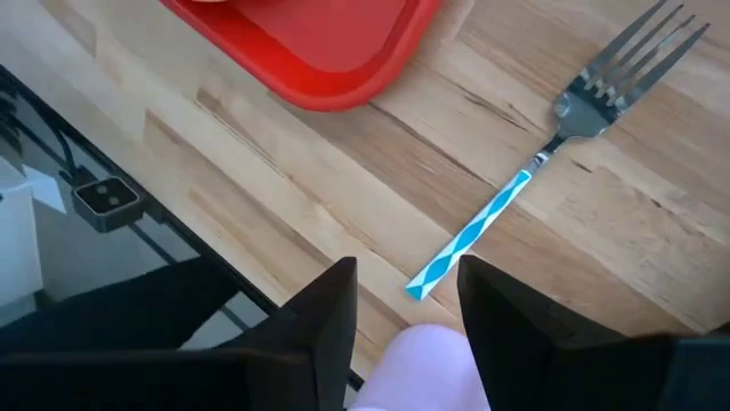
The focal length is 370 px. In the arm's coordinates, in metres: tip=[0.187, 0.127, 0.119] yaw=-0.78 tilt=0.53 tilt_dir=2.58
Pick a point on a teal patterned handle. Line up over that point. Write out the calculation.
Teal patterned handle: pixel (424, 281)
Spot straight below the gripper: (506, 150)
Error right in the image ≈ -0.037 m
Error up in the image ≈ -0.097 m
Image right, in the arm's axes = (cos(yaw), sin(yaw)) = (cos(-0.78), sin(-0.78)) = (0.711, -0.703)
Image up, in the arm's axes = (-sin(yaw), cos(yaw)) = (0.703, 0.711)
Move = error right × image right + error up × image up = -0.037 × (0.711, -0.703) + (-0.097) × (0.703, 0.711) = (-0.094, -0.043) m
New position = tip + move = (0.187, 0.127) + (-0.094, -0.043) = (0.093, 0.084) m
Length of the move = √((-0.094)² + (-0.043)²) = 0.103 m
Lined up before moving (within 0.02 m)? 0.103 ≥ 0.02, so no
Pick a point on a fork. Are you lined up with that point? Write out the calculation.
Fork: pixel (605, 90)
Spot straight below the gripper: (506, 150)
Error right in the image ≈ 0.041 m
Error up in the image ≈ 0.037 m
Image right, in the arm's axes = (cos(yaw), sin(yaw)) = (cos(-0.78), sin(-0.78)) = (0.711, -0.703)
Image up, in the arm's axes = (-sin(yaw), cos(yaw)) = (0.703, 0.711)
Move = error right × image right + error up × image up = 0.041 × (0.711, -0.703) + 0.037 × (0.703, 0.711) = (0.055, -0.003) m
New position = tip + move = (0.187, 0.127) + (0.055, -0.003) = (0.242, 0.124) m
Length of the move = √(0.055² + (-0.003)²) = 0.055 m
Lined up (within 0.02 m)? 0.055 ≥ 0.02, so no
